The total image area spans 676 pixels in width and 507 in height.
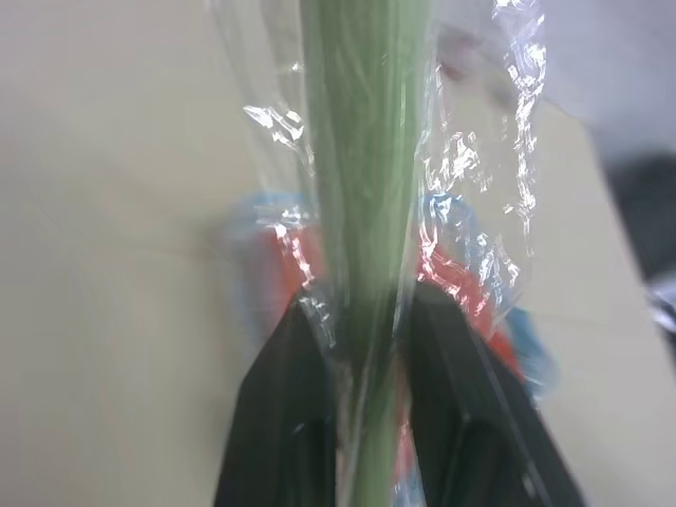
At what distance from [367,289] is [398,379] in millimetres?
20

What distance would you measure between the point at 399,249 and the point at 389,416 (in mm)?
35

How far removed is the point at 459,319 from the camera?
0.242 feet

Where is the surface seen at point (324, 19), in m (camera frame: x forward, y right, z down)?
(0.075, -0.002, -0.043)

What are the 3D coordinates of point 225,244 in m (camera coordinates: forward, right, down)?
(0.236, -0.064, -0.006)

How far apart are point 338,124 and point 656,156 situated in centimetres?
98.2

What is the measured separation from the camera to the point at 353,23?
0.073 metres

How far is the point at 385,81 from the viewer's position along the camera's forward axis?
0.245 feet

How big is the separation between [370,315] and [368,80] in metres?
0.044

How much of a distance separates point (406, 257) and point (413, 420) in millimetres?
31

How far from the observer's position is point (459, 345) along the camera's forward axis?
0.221 ft

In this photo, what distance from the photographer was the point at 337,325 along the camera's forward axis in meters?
0.082

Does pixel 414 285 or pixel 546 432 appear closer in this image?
pixel 546 432

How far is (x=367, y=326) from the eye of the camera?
0.270 feet

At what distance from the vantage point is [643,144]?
31.20 inches

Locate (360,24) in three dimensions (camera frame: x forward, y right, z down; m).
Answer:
(0.073, 0.004, -0.041)

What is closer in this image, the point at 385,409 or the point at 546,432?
the point at 546,432

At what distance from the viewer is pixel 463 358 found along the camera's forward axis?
6.5cm

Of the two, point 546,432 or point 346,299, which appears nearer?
point 546,432

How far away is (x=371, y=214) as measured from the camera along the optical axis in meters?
0.080
